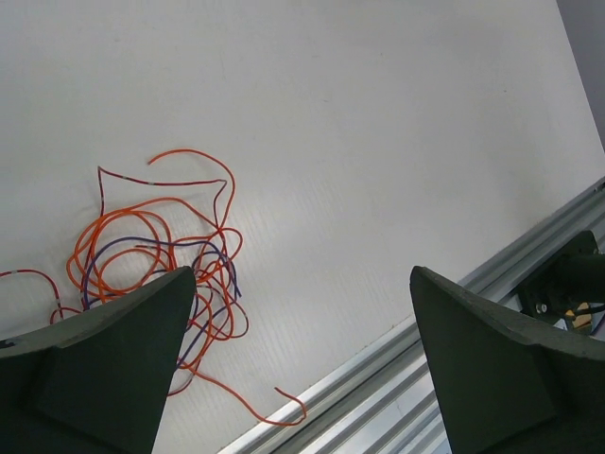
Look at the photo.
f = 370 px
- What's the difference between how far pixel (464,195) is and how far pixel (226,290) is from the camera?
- 14.9 centimeters.
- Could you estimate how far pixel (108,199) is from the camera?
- 25.0 centimeters.
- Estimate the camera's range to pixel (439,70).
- 43.2 centimeters.
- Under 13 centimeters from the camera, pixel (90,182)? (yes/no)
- No.
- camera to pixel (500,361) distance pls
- 8.2 centimeters.
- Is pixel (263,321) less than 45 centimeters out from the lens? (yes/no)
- Yes.
